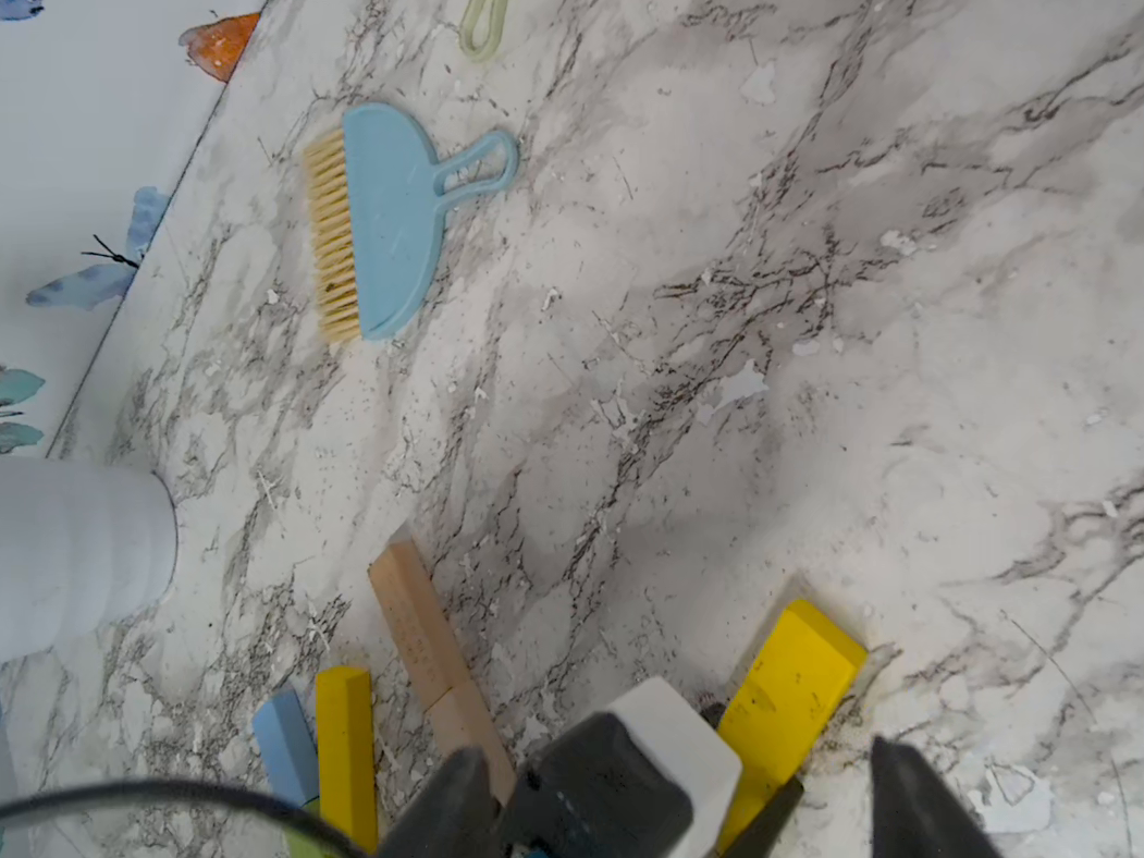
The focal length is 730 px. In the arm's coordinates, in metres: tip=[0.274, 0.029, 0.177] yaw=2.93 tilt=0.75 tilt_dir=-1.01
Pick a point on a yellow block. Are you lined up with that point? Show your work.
Yellow block: pixel (803, 670)
Spot straight below the gripper: (951, 568)
Offset right in the image ≈ -0.045 m
Offset up in the image ≈ -0.035 m
Image right, in the arm's axes = (cos(yaw), sin(yaw)) = (cos(2.93), sin(2.93)) = (-0.978, 0.210)
Image up, in the arm's axes = (-sin(yaw), cos(yaw)) = (-0.210, -0.978)
Move = offset right · image right + offset up · image up = -0.045 · (-0.978, 0.210) + (-0.035) · (-0.210, -0.978) = (0.051, 0.025) m
New position = tip + move = (0.274, 0.029) + (0.051, 0.025) = (0.325, 0.054) m
Distance to move = √(0.051² + 0.025²) = 0.057 m
Lined up (within 0.02 m)? 0.057 ≥ 0.02, so no
